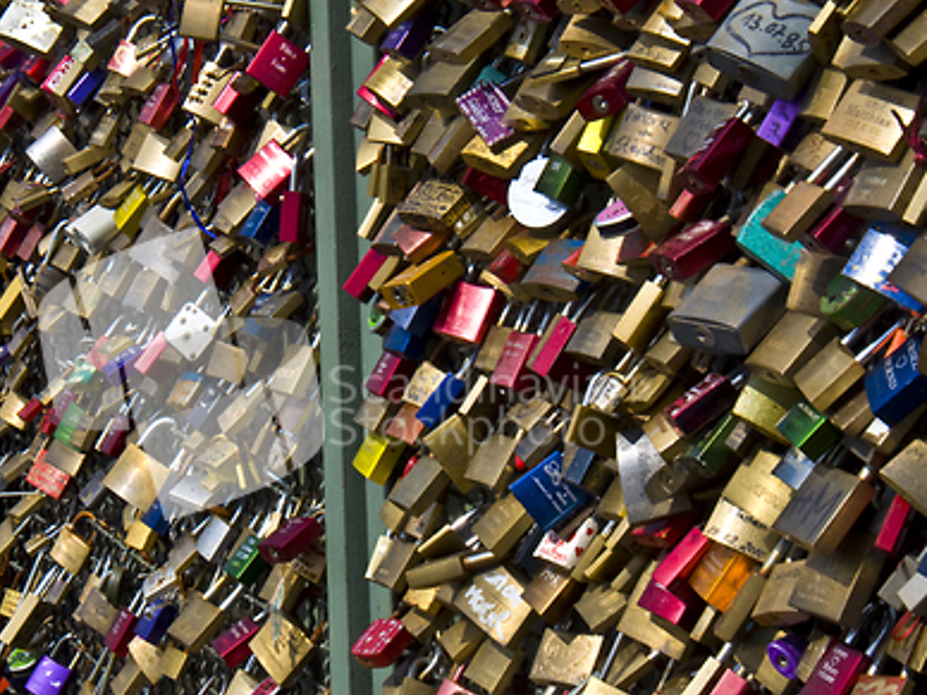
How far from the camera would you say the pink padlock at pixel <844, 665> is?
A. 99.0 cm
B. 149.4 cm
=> A
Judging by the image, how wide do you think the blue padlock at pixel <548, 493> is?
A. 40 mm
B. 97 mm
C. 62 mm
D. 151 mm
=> A
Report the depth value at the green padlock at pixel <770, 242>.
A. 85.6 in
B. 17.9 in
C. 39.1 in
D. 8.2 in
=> C
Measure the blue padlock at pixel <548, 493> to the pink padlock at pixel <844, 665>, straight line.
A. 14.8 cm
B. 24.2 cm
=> B
